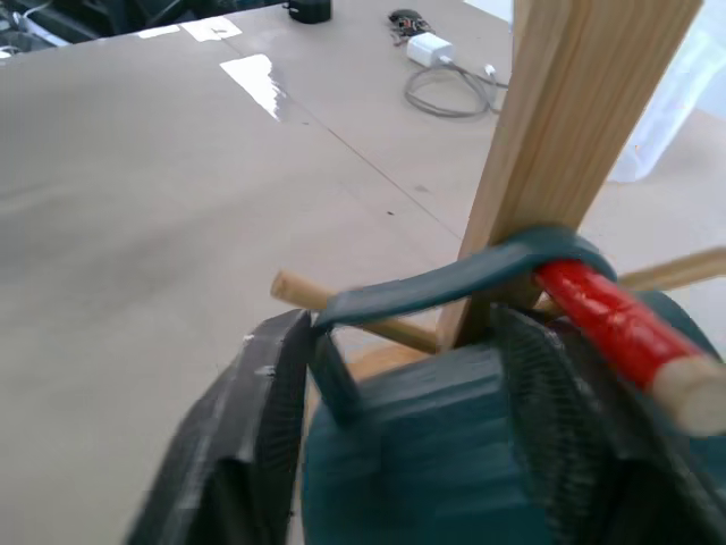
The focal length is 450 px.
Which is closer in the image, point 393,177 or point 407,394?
point 407,394

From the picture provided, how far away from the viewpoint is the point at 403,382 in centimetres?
11.8

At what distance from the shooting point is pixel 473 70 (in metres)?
0.521

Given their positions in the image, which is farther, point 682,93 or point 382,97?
point 382,97

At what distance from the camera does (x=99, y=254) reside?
320 mm

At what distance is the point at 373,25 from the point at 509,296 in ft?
1.997

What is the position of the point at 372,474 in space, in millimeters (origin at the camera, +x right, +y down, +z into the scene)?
(4, 48, 106)

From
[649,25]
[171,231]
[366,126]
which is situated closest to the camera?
[649,25]

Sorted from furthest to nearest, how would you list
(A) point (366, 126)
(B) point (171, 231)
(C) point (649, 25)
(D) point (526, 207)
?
(A) point (366, 126) → (B) point (171, 231) → (D) point (526, 207) → (C) point (649, 25)

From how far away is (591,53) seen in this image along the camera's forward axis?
7.4 centimetres

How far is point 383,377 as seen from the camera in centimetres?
12.2

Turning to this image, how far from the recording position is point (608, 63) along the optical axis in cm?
7.5

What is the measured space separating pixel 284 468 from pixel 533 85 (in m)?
0.079

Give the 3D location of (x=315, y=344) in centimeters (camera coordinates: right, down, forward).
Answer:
(-0.9, 1.6, 10.1)

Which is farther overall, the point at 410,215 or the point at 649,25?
the point at 410,215

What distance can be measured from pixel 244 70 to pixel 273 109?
98 millimetres

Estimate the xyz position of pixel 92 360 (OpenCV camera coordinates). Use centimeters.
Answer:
(-15.7, 5.2, 26.3)

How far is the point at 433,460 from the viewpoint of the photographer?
10.2 cm

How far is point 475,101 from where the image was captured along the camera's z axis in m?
0.476

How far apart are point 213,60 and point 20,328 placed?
0.393 m

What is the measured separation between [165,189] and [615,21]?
0.362 metres

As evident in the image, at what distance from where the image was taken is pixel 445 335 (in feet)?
0.457

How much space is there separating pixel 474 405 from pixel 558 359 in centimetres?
3.7
